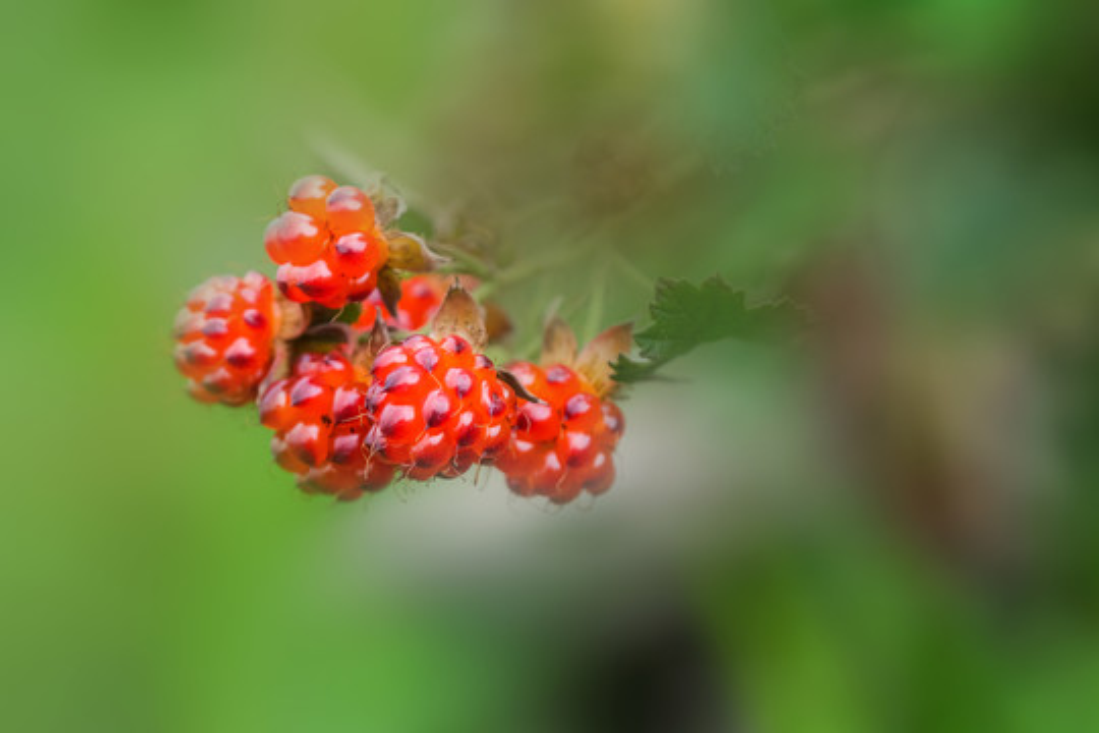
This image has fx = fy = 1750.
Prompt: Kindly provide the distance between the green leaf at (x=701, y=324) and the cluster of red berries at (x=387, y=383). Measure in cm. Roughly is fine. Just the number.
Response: 3

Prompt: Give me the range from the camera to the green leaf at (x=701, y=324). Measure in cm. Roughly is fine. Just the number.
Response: 16

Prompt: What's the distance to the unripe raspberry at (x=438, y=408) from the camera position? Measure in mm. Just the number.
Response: 145

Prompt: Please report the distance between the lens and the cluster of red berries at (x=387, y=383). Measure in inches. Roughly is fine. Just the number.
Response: 6

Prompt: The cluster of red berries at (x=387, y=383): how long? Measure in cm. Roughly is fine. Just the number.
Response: 4

